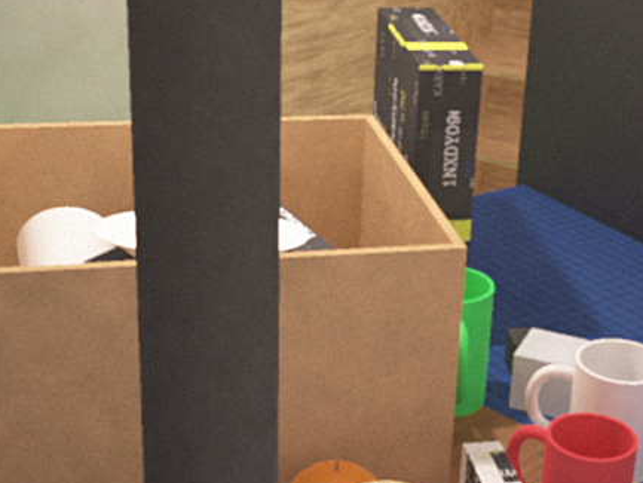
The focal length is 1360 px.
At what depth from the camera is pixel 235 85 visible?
1.817ft

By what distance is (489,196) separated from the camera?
1662 millimetres

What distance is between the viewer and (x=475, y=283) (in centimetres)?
119.4

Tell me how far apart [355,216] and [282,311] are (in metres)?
0.320

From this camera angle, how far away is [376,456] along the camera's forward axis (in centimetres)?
102.1

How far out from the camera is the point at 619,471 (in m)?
0.953

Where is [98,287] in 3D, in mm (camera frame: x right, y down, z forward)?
(-148, 30, 923)

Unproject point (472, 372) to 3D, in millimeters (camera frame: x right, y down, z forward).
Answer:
(130, 112, 1169)

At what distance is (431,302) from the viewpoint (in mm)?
978

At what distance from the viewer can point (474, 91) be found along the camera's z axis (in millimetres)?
1194

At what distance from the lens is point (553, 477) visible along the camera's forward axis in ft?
3.183

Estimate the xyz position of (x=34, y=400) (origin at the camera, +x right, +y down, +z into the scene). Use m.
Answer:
(-0.194, 0.108, 0.948)

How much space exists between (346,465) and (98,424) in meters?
0.176

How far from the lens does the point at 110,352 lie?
94.4 cm
